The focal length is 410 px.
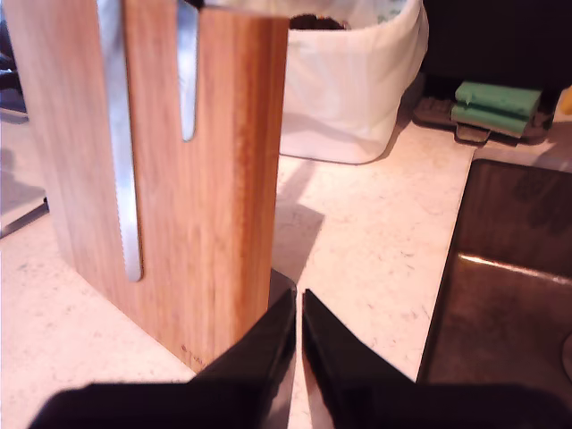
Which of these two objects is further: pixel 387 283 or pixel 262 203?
pixel 387 283

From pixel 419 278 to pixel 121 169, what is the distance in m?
0.28

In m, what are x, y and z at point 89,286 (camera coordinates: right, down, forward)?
(-0.213, 0.076, 0.432)

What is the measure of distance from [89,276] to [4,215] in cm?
20.9

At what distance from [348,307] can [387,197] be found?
0.16 metres

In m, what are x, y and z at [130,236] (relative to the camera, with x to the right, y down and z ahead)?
(-0.132, 0.018, 0.332)

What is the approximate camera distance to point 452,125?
1.850 feet

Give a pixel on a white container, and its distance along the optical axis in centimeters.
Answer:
[349,80], 41.4 centimeters

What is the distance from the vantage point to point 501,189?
1.840 feet

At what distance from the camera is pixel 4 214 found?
0.54 metres

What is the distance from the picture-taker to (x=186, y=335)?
13.18 inches

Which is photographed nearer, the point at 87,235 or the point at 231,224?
the point at 231,224

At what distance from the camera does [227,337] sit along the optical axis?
0.30 metres

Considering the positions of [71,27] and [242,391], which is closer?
[242,391]

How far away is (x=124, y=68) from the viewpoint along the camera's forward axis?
0.822 feet

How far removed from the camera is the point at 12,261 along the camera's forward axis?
47.0cm

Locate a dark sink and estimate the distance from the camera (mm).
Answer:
(510, 287), 620 mm

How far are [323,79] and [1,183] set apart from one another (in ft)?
1.62

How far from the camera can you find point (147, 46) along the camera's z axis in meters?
0.23
